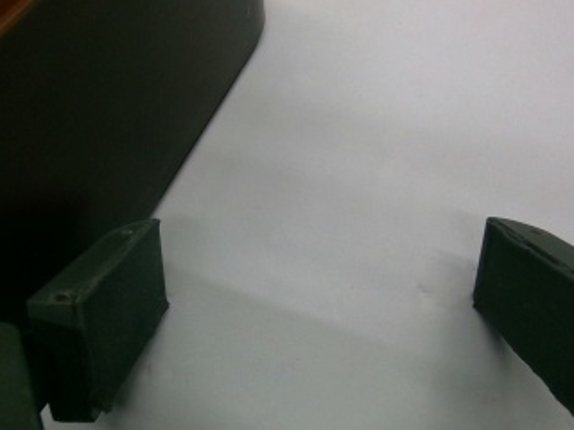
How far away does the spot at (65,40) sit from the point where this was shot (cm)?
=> 10.2 cm
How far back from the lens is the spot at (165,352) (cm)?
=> 13.3 cm
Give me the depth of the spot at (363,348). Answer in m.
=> 0.130 m
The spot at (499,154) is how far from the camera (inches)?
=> 6.4 in
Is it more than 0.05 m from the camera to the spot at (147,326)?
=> yep
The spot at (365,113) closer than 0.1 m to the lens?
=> nope
